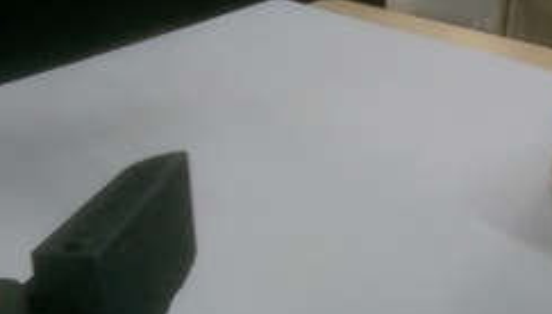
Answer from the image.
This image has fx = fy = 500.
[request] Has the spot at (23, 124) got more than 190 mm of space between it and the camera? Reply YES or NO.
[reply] YES
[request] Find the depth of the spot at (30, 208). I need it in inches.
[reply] Around 14 in
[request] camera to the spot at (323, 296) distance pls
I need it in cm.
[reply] Around 25 cm
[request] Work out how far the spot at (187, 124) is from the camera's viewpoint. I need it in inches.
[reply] Around 17 in
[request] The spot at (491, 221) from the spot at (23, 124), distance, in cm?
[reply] Around 39 cm
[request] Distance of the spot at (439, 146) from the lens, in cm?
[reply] Around 35 cm
